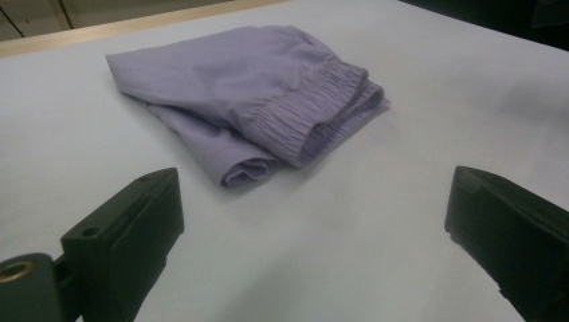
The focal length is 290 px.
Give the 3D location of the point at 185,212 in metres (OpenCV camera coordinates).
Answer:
(-0.059, 0.031, 0.174)

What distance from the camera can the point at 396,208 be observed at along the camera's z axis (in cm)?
18.9

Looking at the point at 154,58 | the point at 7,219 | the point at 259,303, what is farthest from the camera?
the point at 154,58

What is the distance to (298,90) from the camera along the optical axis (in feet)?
0.765

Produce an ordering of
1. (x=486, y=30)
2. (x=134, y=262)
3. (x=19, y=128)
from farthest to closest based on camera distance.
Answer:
(x=486, y=30)
(x=19, y=128)
(x=134, y=262)

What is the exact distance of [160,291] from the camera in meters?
0.141

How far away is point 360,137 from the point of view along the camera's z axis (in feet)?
0.778

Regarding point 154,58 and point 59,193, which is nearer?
point 59,193

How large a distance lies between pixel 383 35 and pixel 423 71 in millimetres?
99

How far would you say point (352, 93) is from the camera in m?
0.233

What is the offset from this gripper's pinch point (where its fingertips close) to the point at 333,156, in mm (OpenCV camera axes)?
(27, -11, 105)

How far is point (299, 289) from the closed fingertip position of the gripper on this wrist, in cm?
6.7

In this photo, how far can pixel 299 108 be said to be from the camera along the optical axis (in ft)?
0.675

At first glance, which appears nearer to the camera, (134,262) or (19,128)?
(134,262)

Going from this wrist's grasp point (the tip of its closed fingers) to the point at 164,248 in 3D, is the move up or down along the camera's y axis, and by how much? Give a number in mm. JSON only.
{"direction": "down", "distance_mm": 17}

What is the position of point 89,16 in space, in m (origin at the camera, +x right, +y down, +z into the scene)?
(-0.800, -0.590, 1.180)

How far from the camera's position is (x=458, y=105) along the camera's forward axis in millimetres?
283

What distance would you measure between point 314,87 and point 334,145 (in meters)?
0.052

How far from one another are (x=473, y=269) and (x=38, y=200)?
255 millimetres

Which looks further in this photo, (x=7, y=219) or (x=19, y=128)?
(x=19, y=128)

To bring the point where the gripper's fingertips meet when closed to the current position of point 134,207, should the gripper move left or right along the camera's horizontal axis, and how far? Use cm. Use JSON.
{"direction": "left", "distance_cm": 4.6}

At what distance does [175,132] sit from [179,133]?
0.024 meters

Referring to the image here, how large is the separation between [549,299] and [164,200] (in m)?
0.094

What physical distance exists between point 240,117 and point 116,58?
0.148 metres

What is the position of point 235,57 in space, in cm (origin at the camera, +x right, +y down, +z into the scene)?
(-4.8, -10.0, 28.0)

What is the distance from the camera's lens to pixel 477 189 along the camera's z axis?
8.0cm

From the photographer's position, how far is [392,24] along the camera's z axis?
1.400 ft
